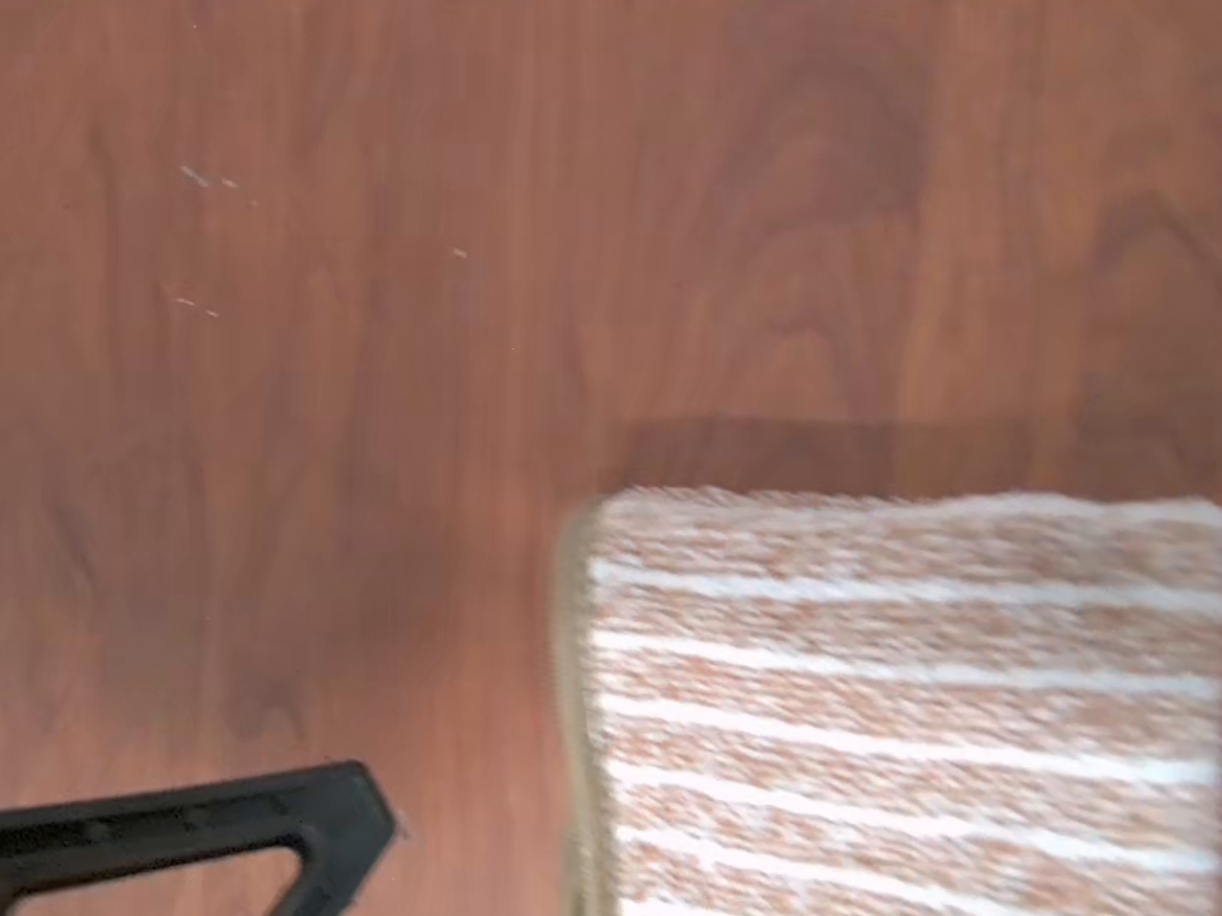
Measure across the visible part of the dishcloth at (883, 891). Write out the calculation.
Actual span: about 13.0 cm
Opposite edges: (570, 876), (1218, 907)
Span in the image = sqrt((1218 - 570)^2 + (907 - 876)^2) = 649 px
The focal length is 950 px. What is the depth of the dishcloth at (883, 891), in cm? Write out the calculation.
Depth = focal length * actual span / span in the image = 950 * 13.0 / 649 = 19.0 cm
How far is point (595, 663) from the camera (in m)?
0.223
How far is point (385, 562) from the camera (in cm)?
25.5
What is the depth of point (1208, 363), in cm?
18.0
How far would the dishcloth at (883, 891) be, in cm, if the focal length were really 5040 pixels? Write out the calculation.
Depth = focal length * actual span / span in the image = 5040 * 13.0 / 649 = 101.0 cm
